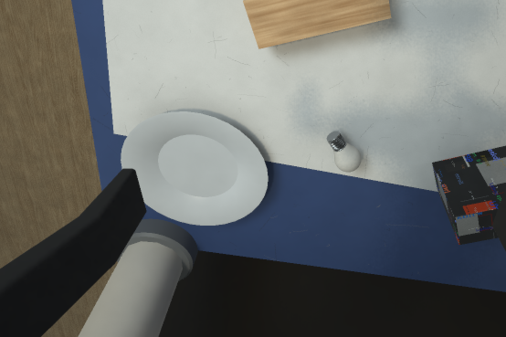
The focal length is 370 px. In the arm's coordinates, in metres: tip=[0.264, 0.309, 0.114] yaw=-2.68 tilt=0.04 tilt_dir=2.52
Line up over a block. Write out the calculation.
Block: pixel (319, 5)
Going straight down, the gripper lands at: (318, 18)
Gap right in the image ≈ 0.000 m
Gap up in the image ≈ 0.010 m
Image right, in the arm's axes = (cos(yaw), sin(yaw)) = (cos(-2.68), sin(-2.68)) = (-0.895, -0.445)
Image up, in the arm's axes = (-sin(yaw), cos(yaw)) = (0.445, -0.895)
Move = gap right * image right + gap up * image up = 0.000 * (-0.895, -0.445) + 0.010 * (0.445, -0.895) = (0.004, -0.009) m
Target = tip + move = (0.264, 0.309) + (0.004, -0.009) = (0.268, 0.300) m
Length of the move = sqrt(0.004^2 + (-0.009)^2) = 0.010 m
Lined up before moving (within 0.02 m)? 0.010 < 0.02, so yes
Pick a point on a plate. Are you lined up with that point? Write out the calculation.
Plate: pixel (195, 168)
Going straight down, the gripper lands at: (318, 18)
Gap right in the image ≈ -0.119 m
Gap up in the image ≈ -0.161 m
Image right, in the arm's axes = (cos(yaw), sin(yaw)) = (cos(-2.68), sin(-2.68)) = (-0.895, -0.445)
Image up, in the arm's axes = (-sin(yaw), cos(yaw)) = (0.445, -0.895)
Move = gap right * image right + gap up * image up = -0.119 * (-0.895, -0.445) + (-0.161) * (0.445, -0.895) = (0.035, 0.197) m
Target = tip + move = (0.264, 0.309) + (0.035, 0.197) = (0.299, 0.506) m
Length of the move = sqrt(0.035^2 + 0.197^2) = 0.200 m
Lined up (within 0.02 m)? 0.200 >= 0.02, so no
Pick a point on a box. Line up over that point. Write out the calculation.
Box: pixel (485, 185)
Going straight down, the gripper lands at: (318, 18)
Gap right in the image ≈ 0.148 m
Gap up in the image ≈ -0.136 m
Image right, in the arm's axes = (cos(yaw), sin(yaw)) = (cos(-2.68), sin(-2.68)) = (-0.895, -0.445)
Image up, in the arm's axes = (-sin(yaw), cos(yaw)) = (0.445, -0.895)
Move = gap right * image right + gap up * image up = 0.148 * (-0.895, -0.445) + (-0.136) * (0.445, -0.895) = (-0.193, 0.056) m
Target = tip + move = (0.264, 0.309) + (-0.193, 0.056) = (0.071, 0.365) m
Length of the move = sqrt((-0.193)^2 + 0.056^2) = 0.201 m
Lined up before moving (within 0.02 m)? 0.201 >= 0.02, so no
